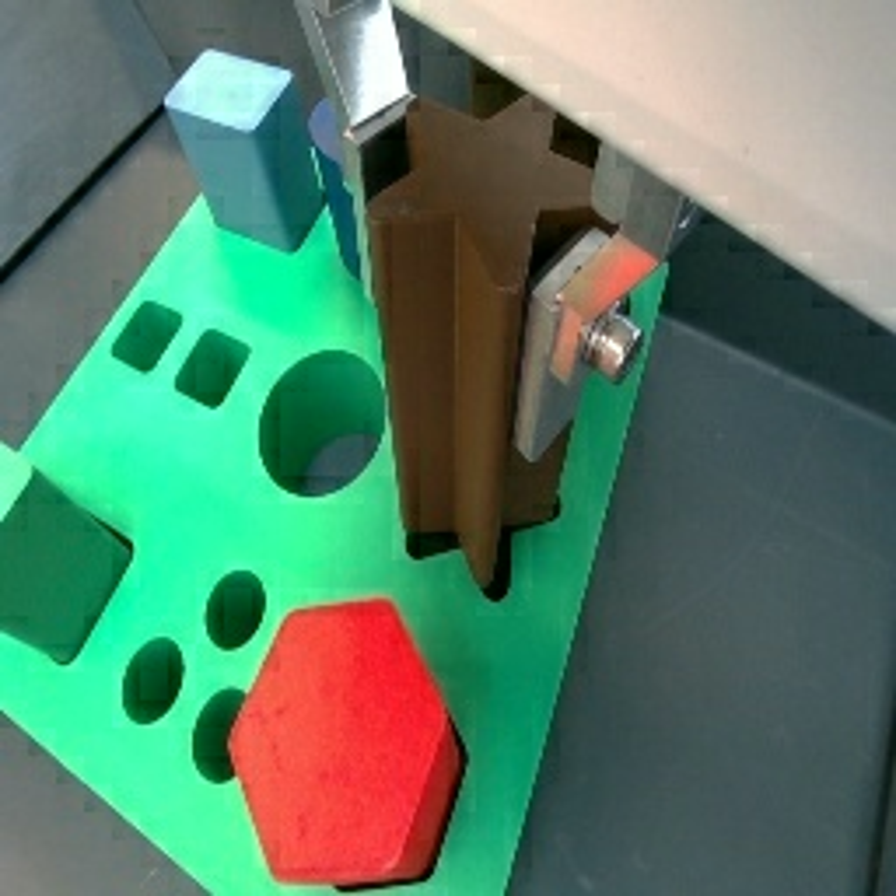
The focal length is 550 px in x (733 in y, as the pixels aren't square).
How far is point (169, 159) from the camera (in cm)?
37.8
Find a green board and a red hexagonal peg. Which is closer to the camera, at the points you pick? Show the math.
Green board: at (162, 432), depth ≈ 22.9 cm
Red hexagonal peg: at (348, 750), depth ≈ 12.5 cm
Depths: 12.5 < 22.9
Closer: red hexagonal peg
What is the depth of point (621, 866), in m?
0.20
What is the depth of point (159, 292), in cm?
26.1
